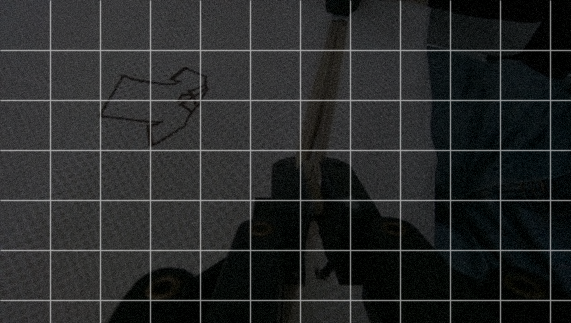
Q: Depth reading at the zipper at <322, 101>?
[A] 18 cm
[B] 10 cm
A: A
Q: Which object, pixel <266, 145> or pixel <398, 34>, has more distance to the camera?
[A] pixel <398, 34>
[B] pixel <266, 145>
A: A
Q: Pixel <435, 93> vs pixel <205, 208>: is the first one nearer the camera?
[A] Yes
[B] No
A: B
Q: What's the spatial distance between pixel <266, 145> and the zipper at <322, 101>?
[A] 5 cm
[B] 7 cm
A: A
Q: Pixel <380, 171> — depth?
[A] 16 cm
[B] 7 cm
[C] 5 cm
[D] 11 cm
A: A
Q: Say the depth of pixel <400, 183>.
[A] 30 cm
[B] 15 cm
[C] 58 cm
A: B
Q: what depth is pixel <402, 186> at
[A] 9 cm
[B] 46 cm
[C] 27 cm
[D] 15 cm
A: D
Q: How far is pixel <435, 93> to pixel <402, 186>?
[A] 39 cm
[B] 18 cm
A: B
